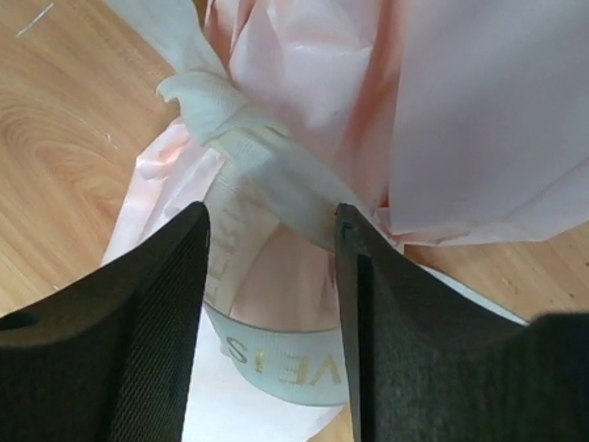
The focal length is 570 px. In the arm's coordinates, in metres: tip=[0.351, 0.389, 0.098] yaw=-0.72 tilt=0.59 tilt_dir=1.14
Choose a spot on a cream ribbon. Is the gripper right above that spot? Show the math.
Cream ribbon: at (249, 165)
Where the gripper would land: (272, 216)
Error right in the picture ≈ -0.005 m
Error up in the picture ≈ 0.014 m
Picture right, in the arm's axes = (cos(yaw), sin(yaw)) = (cos(-0.72), sin(-0.72)) = (0.752, -0.659)
Picture up, in the arm's axes = (-sin(yaw), cos(yaw)) = (0.659, 0.752)
Move = error right * picture right + error up * picture up = -0.005 * (0.752, -0.659) + 0.014 * (0.659, 0.752) = (0.005, 0.014) m
Target = tip + move = (0.351, 0.389) + (0.005, 0.014) = (0.356, 0.403) m
Length of the move = sqrt(0.005^2 + 0.014^2) = 0.015 m
Lined up (within 0.02 m)? 0.015 < 0.02, so yes
